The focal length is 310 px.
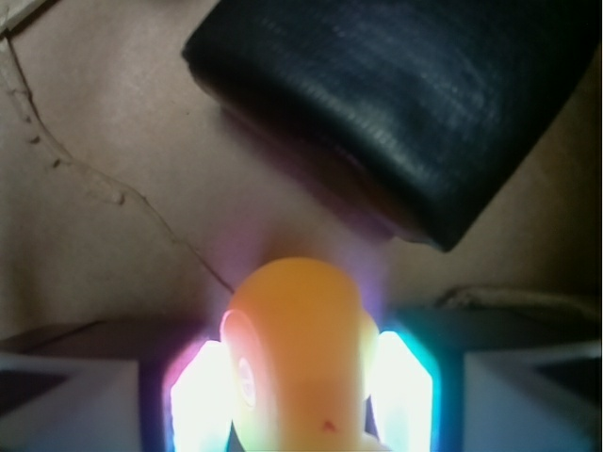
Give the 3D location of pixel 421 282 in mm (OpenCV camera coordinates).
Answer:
(27, 10, 60)

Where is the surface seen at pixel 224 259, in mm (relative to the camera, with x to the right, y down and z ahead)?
(-12, 6, 60)

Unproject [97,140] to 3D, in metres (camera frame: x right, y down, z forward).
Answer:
(-0.035, -0.017, 0.056)

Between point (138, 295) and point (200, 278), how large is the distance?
0.013 meters

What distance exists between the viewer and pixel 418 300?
2.40 inches

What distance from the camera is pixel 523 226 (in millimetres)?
60

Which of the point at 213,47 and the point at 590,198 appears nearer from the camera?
the point at 213,47

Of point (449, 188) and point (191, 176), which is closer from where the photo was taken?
point (449, 188)

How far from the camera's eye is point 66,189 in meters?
0.058

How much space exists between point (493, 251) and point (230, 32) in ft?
0.198

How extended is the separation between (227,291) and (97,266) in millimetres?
26

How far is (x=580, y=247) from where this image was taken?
0.199 feet

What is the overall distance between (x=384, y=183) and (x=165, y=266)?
44 millimetres

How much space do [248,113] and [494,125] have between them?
30mm

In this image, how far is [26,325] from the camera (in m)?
0.061

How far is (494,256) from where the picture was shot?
0.197 feet

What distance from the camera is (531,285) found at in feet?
0.201

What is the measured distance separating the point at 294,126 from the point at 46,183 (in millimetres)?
52

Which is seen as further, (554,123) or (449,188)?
(554,123)

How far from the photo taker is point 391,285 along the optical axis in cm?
6.1

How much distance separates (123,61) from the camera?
0.179ft
